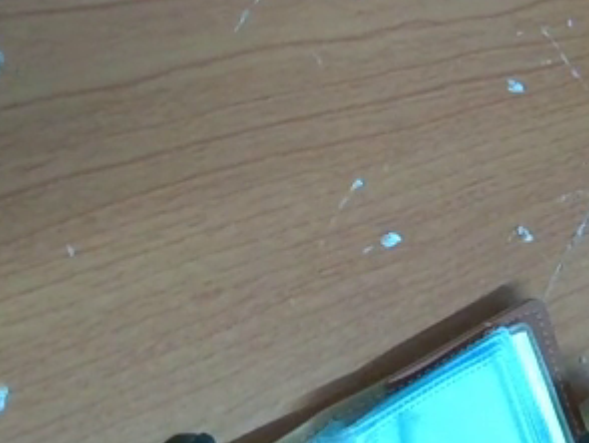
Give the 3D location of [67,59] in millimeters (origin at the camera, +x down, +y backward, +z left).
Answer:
(-37, -184, 51)

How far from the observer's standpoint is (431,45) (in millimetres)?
228

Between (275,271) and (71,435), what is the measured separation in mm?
60

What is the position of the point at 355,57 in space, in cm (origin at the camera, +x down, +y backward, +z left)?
(-4.6, -21.6, -1.7)

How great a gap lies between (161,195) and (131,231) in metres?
0.011

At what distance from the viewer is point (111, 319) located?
0.601 feet

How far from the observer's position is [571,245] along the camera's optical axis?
0.245 metres

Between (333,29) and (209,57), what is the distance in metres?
0.037

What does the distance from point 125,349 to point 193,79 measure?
6.7cm

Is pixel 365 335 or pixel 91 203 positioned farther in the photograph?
pixel 365 335

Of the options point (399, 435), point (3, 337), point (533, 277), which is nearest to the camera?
point (3, 337)

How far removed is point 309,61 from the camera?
0.210 meters

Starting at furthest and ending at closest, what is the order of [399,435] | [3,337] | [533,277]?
[533,277], [399,435], [3,337]

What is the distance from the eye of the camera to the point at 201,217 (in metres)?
0.194

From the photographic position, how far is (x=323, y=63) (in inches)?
8.33

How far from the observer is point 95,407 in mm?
180

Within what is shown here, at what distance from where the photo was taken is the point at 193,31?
19.7 cm

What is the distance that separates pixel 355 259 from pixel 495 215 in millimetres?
51

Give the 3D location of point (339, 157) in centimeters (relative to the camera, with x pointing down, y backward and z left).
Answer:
(-1.7, -21.2, -1.2)

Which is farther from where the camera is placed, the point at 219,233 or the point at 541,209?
the point at 541,209

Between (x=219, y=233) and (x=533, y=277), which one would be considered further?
(x=533, y=277)

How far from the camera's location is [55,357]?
0.178 meters

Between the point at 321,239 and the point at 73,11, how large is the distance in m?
0.082
